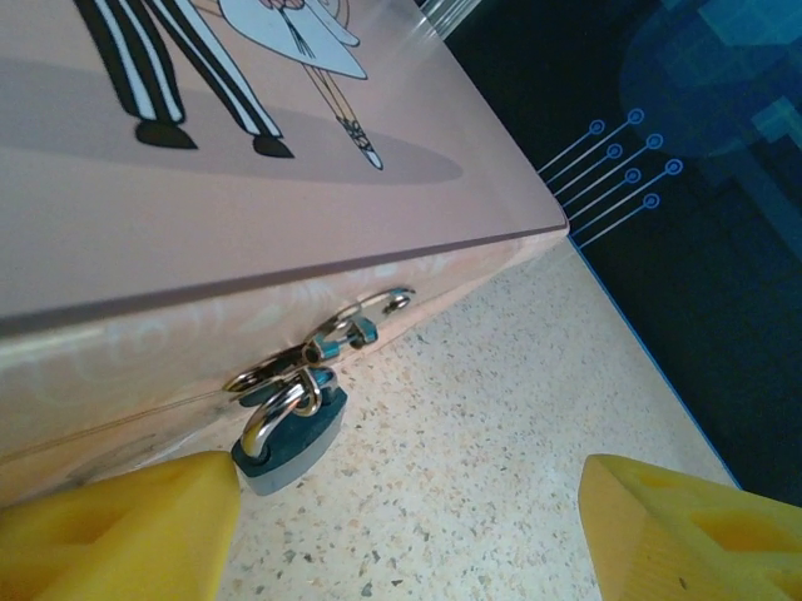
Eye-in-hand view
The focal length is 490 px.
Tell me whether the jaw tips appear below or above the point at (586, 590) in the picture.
above
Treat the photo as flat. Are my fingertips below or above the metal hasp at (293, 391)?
below
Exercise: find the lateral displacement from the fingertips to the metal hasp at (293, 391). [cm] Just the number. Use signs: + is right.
-1.8
